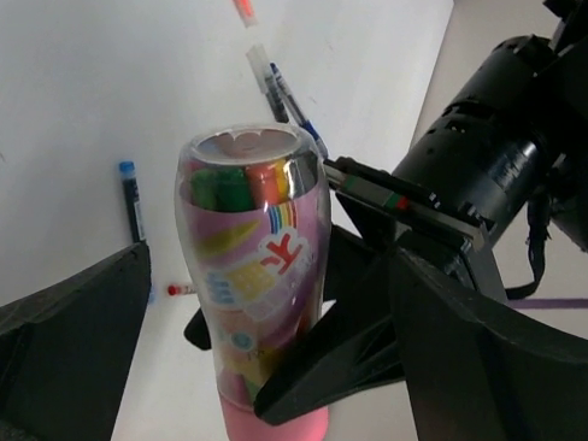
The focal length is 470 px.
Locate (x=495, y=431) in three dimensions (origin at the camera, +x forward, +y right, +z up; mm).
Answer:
(73, 30, -32)

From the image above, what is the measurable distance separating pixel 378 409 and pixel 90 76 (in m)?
0.604

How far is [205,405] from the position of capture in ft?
1.520

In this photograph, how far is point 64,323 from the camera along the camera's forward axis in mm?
93

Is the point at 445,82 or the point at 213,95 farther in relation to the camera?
the point at 445,82

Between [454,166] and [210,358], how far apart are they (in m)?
0.331

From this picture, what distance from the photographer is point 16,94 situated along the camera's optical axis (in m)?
0.252

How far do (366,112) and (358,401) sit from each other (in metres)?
0.423

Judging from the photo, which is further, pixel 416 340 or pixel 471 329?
pixel 416 340

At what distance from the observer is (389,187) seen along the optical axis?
182mm

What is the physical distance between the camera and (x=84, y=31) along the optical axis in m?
0.276

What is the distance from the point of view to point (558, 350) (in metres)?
0.071

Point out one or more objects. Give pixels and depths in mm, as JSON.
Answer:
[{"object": "short pink cylinder", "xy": [252, 271], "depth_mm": 140}]

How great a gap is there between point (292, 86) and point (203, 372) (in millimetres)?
290

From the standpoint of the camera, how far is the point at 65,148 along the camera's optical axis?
0.284m

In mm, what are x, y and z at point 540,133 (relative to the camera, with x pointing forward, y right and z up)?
(205, 108, 38)

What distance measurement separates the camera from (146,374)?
1.269 ft

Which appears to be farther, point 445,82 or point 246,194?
point 445,82
